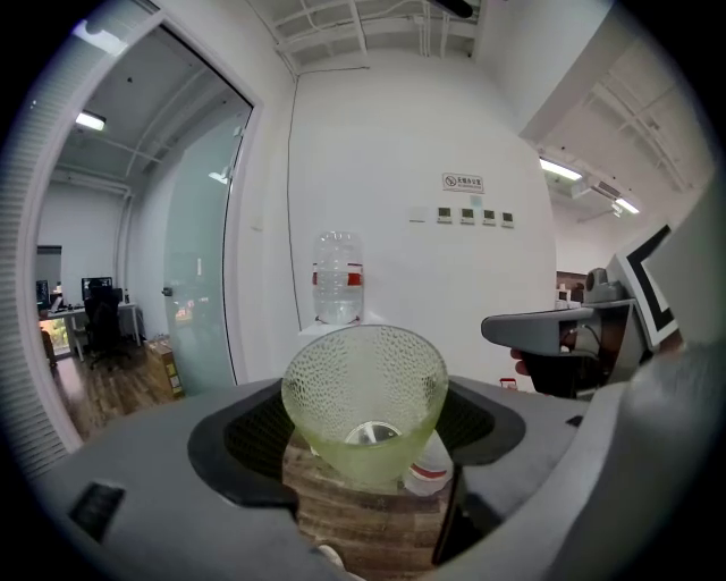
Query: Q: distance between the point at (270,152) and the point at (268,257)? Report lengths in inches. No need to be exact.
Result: About 32 in
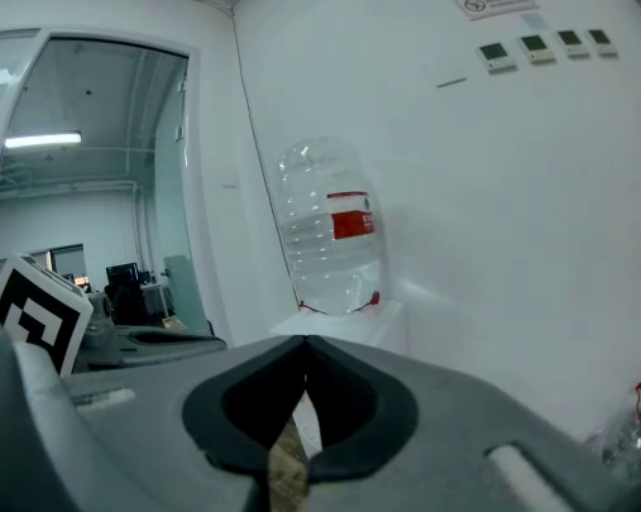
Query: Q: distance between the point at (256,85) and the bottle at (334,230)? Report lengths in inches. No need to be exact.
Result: About 39 in
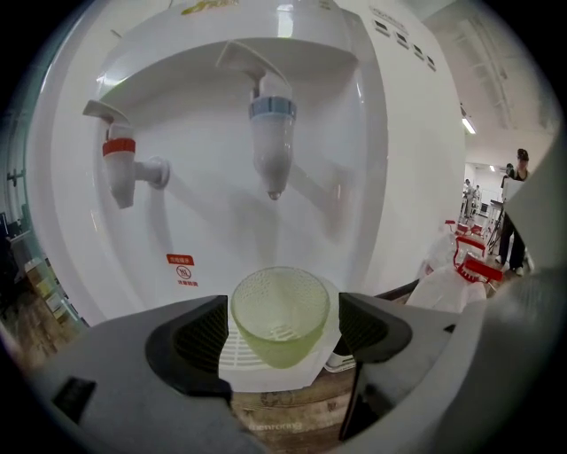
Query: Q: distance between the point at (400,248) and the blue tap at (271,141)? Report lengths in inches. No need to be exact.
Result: About 25 in
